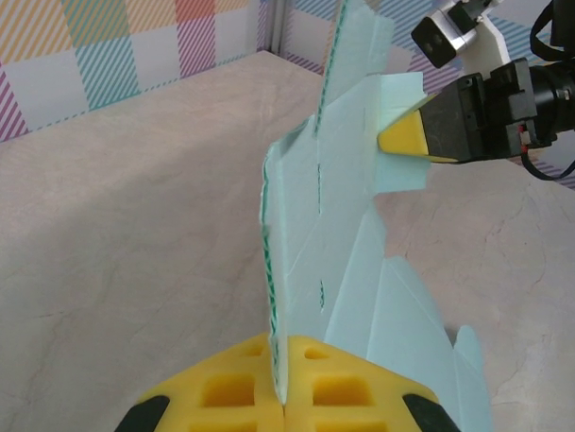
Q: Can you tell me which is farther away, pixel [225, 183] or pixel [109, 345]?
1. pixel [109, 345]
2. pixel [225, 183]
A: 2. pixel [225, 183]
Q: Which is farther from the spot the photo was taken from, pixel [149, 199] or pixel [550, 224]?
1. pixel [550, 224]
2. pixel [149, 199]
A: 1. pixel [550, 224]
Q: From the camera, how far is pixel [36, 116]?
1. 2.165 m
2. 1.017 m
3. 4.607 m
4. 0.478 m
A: 4. 0.478 m
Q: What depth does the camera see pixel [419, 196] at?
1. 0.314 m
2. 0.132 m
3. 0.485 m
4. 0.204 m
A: 3. 0.485 m
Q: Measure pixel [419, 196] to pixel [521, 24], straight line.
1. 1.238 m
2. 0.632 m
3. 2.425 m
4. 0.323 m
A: 4. 0.323 m
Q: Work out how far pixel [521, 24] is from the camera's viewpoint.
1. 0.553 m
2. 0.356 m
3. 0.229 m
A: 1. 0.553 m
